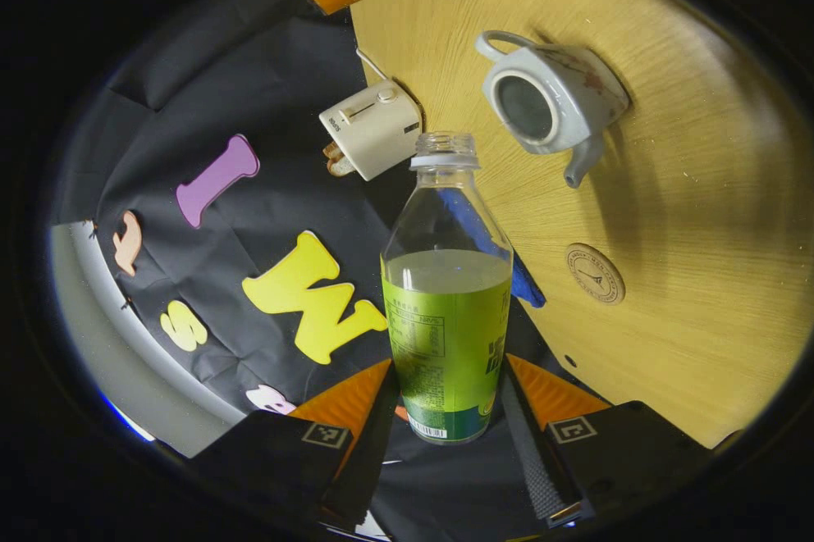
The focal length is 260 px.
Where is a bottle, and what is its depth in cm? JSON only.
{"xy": [446, 261], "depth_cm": 9.4}
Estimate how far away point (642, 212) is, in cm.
15.1
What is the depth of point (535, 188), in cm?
27.1
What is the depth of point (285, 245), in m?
0.578
